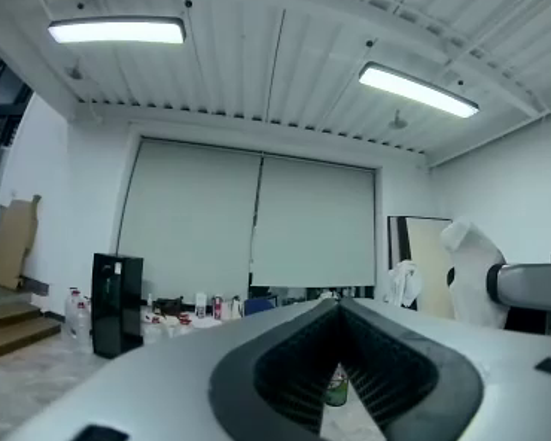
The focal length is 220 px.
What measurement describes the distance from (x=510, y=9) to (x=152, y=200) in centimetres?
417.6

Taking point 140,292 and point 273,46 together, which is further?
point 140,292

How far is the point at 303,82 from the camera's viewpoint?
80.74 inches

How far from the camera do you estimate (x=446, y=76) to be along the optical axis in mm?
1444

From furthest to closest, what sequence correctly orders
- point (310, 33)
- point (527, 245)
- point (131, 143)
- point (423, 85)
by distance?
1. point (131, 143)
2. point (527, 245)
3. point (310, 33)
4. point (423, 85)

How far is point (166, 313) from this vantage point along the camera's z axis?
2726mm

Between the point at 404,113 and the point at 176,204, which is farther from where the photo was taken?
the point at 176,204

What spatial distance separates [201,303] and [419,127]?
12.009 ft

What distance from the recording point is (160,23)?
1.12 meters

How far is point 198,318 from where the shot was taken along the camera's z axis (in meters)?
2.78

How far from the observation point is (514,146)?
5.550ft

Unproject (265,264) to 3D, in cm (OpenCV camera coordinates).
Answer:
(-13.6, 58.4, 305.4)

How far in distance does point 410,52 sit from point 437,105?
51.9cm

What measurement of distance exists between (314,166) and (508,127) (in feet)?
8.91

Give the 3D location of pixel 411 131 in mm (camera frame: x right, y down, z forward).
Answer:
(1853, -1229, 2570)

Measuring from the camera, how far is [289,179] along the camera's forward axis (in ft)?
10.56

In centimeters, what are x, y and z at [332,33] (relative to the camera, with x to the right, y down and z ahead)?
(37.3, -147.1, 137.7)

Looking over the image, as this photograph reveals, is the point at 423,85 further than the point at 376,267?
No

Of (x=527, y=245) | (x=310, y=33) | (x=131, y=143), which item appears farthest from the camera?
(x=131, y=143)

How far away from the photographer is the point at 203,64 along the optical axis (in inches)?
77.69

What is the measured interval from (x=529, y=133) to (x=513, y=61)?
114.8 centimetres

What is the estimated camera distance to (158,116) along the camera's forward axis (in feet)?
9.43

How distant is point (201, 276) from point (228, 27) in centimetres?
273.5
